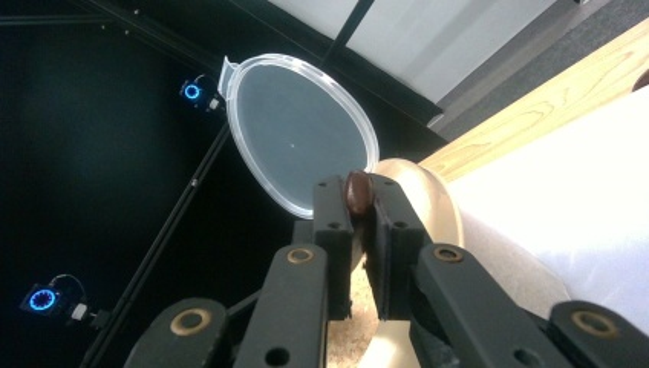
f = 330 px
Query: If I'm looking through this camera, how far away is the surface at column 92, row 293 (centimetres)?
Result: 101.9 cm.
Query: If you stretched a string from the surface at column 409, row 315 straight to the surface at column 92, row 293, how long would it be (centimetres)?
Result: 123.1 cm.
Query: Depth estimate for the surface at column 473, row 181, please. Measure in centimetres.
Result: 39.0 cm.
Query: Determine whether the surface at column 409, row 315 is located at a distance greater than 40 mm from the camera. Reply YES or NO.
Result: YES.
